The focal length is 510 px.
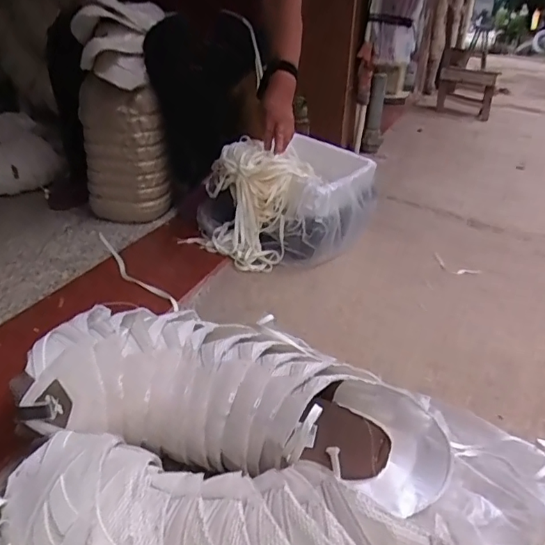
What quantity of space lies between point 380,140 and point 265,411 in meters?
1.488

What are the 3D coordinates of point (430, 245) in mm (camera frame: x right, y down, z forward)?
(375, -64, 1214)

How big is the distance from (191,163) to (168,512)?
1011mm

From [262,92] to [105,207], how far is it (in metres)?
0.444

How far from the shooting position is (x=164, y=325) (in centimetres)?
59.2

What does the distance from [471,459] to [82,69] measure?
3.153 ft

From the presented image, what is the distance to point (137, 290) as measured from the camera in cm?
88.5

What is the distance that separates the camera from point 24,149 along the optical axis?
1.305m

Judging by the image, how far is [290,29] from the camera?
1029mm

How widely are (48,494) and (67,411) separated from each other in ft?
0.350

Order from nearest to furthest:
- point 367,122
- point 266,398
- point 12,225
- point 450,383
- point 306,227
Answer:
point 266,398, point 450,383, point 306,227, point 12,225, point 367,122

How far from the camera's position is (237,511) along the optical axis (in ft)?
1.346

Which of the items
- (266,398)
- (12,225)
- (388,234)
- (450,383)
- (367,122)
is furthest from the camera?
(367,122)

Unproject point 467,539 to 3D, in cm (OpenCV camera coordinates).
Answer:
(21.6, 29.7, 56.7)

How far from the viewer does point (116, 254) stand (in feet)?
3.323

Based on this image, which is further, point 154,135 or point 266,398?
point 154,135

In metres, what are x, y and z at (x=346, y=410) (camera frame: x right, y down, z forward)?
(0.088, 0.163, 0.605)

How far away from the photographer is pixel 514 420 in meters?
0.781

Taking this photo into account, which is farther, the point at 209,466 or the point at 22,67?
the point at 22,67

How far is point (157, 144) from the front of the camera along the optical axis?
1071 millimetres

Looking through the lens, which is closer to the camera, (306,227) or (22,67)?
(306,227)

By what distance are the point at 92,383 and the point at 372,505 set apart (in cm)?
29.1

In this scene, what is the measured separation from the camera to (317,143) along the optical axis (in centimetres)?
124.1
